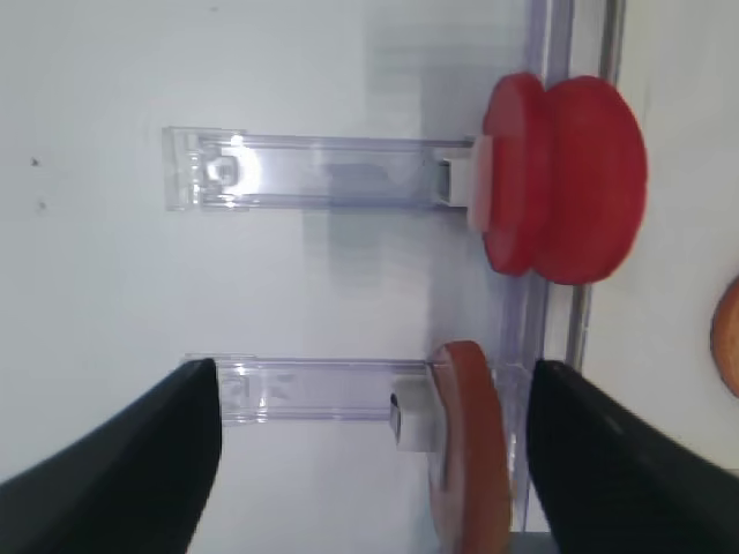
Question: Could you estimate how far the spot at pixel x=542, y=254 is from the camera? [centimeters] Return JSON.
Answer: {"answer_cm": 22.4}

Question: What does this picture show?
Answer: It shows two clear plastic strips with a red rounded piece at the end of one and a reddish-brown rounded piece at the end of the other, with dark gripper fingers at the lower edges.

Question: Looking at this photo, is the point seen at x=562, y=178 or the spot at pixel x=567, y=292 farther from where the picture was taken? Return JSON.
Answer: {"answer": "spot at pixel x=567, y=292"}

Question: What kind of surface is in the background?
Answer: It is a smooth, pale, whitish surface with a few small dark specks.

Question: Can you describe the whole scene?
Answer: Two clear plastic strips lie across a pale surface, each meeting a rounded piece, one bright red and the other reddish-brown. A clear strip or edge runs up and down behind these pieces, and part of an orange-brown round object shows at the right edge. Two dark, blurry gripper fingers reach in from the bottom corners.

